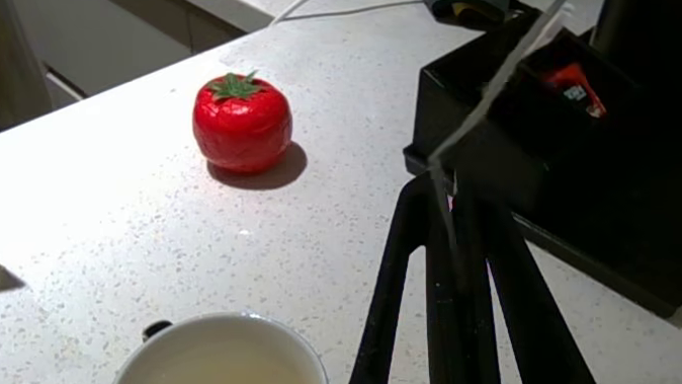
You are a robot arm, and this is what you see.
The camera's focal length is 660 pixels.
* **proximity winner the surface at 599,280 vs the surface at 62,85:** surface at 599,280
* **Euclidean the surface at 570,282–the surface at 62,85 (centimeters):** 126.2
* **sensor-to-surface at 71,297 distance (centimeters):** 43.8
